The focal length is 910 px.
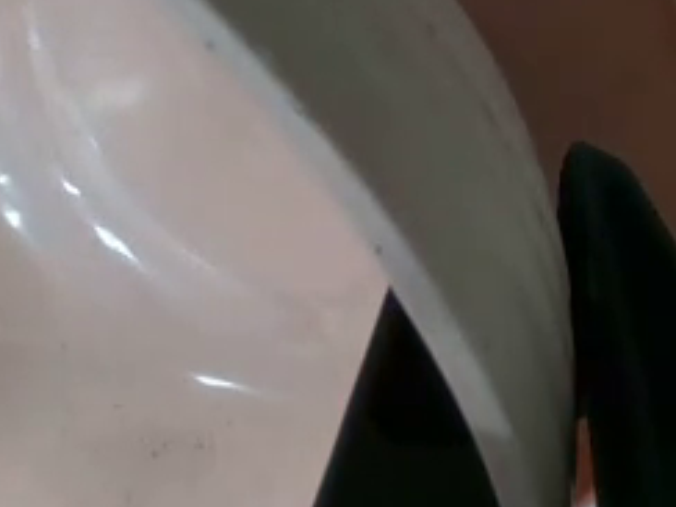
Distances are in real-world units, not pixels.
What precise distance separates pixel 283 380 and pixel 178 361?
0.019 metres

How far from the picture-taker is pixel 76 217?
0.158 meters

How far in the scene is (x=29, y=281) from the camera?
16.4cm

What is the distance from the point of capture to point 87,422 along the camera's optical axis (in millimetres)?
164

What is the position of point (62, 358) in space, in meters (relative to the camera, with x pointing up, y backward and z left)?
(-0.018, -0.165, 0.046)

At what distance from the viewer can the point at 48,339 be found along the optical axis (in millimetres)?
165

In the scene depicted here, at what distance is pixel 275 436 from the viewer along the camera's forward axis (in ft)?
0.507

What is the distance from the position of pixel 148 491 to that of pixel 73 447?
1.5cm

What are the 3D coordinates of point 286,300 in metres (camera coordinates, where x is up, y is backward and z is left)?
(-0.008, -0.152, 0.008)

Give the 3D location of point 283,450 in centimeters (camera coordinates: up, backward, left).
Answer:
(-3.2, -15.3, 0.8)

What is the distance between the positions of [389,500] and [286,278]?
7.8cm

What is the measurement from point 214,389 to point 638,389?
0.094m

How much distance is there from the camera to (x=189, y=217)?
152 millimetres

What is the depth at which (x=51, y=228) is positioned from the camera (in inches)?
6.30

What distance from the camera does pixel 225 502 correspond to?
156 mm

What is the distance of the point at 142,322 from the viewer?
16.2cm
